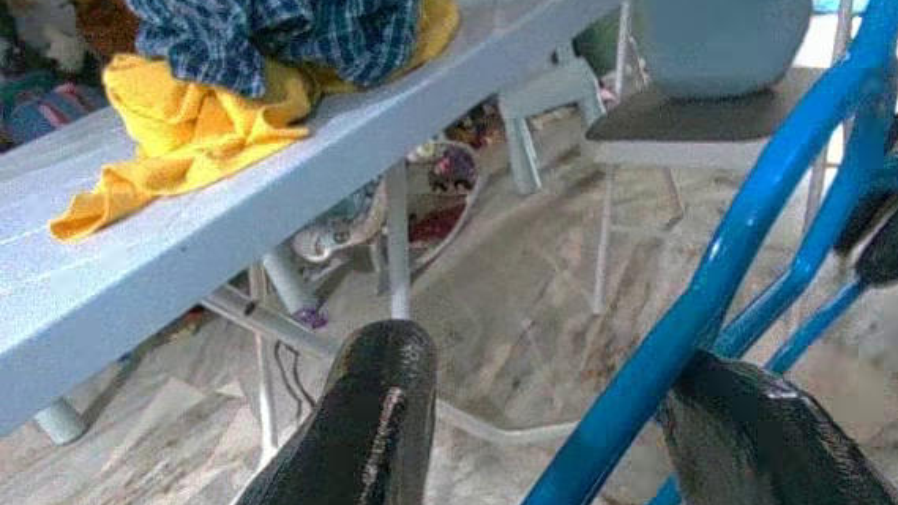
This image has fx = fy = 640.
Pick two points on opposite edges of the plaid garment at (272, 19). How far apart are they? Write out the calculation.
Physical size ~ 23.3 cm
Edges: (141, 19), (417, 19)
Size in pixels = 417 - 141 = 276 px
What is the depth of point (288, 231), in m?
0.448
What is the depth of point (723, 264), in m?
0.097
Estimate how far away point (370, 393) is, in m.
0.075
